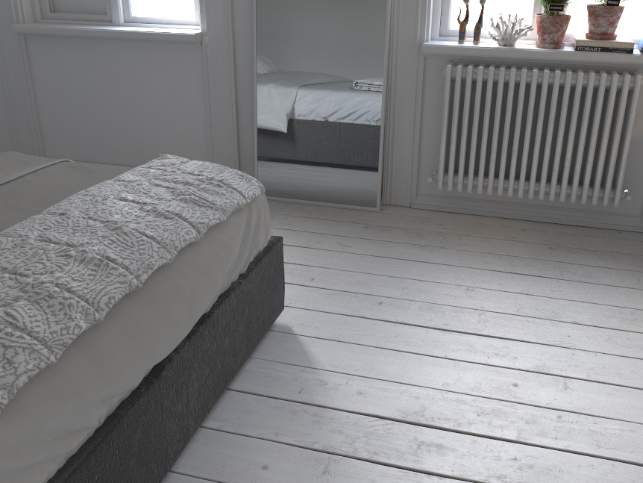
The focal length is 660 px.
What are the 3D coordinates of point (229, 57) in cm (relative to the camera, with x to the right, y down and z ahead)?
(-47, -94, 336)

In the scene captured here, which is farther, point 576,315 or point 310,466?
point 576,315

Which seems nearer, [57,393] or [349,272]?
[57,393]

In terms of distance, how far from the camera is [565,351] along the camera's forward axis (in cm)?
215

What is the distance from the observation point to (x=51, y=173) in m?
2.12

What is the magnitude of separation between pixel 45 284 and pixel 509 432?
123 centimetres

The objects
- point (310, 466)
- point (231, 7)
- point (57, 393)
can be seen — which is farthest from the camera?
point (231, 7)

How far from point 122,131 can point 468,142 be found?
192 centimetres

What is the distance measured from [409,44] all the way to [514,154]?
712 millimetres

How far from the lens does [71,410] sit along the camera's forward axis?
119cm

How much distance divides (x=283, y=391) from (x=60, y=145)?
2.59 m

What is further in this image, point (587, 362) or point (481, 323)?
point (481, 323)

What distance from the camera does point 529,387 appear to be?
6.49ft

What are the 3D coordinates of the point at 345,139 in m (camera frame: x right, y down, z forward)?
(0.12, -0.50, 3.26)

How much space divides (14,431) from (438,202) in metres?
2.55

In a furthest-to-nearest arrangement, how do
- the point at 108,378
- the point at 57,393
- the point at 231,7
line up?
the point at 231,7 → the point at 108,378 → the point at 57,393

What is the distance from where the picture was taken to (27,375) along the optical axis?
1.12 meters

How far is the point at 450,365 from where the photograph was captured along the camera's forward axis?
82.1 inches

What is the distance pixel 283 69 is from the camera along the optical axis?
3238mm

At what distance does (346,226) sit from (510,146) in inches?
34.6

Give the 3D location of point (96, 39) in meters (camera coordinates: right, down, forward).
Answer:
(-1.21, -1.08, 3.57)

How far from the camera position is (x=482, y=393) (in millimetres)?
1954

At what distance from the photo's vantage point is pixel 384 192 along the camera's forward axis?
3.39m
